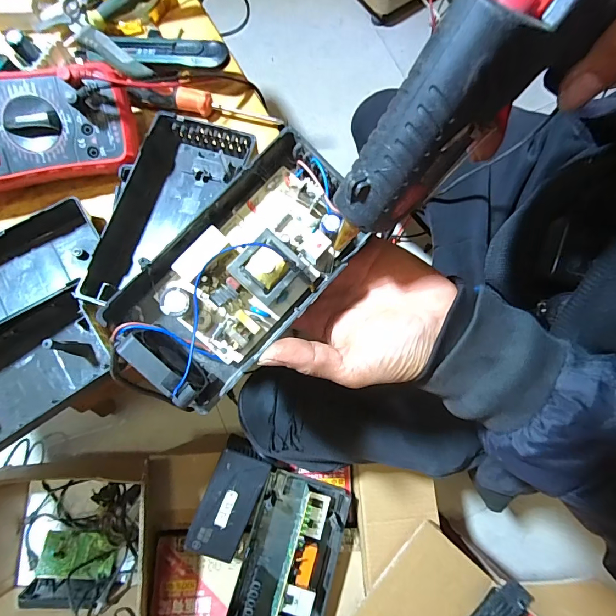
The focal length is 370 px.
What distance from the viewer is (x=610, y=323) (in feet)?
0.844

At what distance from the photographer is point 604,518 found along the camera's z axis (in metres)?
0.237

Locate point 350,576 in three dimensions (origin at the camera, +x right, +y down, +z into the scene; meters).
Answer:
(0.062, 0.390, 0.539)

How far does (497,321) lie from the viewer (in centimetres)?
25.3

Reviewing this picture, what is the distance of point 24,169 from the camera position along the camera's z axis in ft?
1.055

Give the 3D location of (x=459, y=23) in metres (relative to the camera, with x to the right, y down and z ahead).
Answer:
(0.058, -0.109, 0.142)

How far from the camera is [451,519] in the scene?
0.787 meters

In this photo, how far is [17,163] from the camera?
0.320 meters

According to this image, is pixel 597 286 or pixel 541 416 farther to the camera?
pixel 597 286

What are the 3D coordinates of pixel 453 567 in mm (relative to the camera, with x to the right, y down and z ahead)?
(201, 358, 510)

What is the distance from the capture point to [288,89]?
3.336 feet

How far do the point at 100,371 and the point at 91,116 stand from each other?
223 millimetres

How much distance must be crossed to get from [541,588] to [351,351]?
500mm

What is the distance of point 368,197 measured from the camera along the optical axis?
188mm

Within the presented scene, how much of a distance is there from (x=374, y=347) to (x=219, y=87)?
0.312 meters

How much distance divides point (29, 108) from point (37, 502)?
2.721ft

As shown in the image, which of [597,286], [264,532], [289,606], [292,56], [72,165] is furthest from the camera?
[292,56]

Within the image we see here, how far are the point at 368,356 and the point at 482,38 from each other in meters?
0.168

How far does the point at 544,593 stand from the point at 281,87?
117.8 centimetres

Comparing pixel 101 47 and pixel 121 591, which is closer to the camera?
pixel 101 47

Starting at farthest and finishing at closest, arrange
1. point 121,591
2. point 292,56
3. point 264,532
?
point 292,56 → point 121,591 → point 264,532

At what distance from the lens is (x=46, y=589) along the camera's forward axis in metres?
0.731

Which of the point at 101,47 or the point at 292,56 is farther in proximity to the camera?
the point at 292,56
